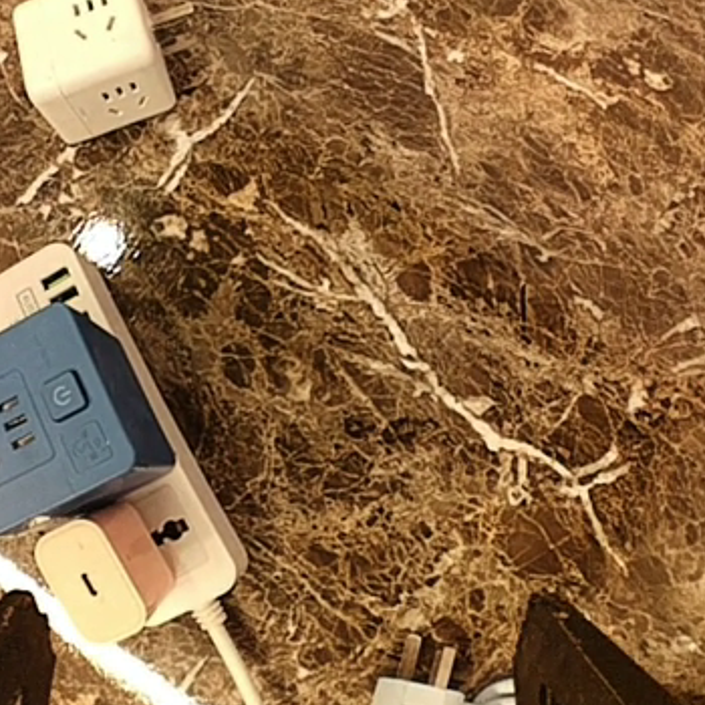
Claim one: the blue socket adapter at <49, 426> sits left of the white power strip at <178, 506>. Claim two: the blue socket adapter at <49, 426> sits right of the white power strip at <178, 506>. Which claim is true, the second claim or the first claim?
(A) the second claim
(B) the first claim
B
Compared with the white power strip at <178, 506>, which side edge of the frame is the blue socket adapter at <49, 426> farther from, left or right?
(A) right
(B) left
A
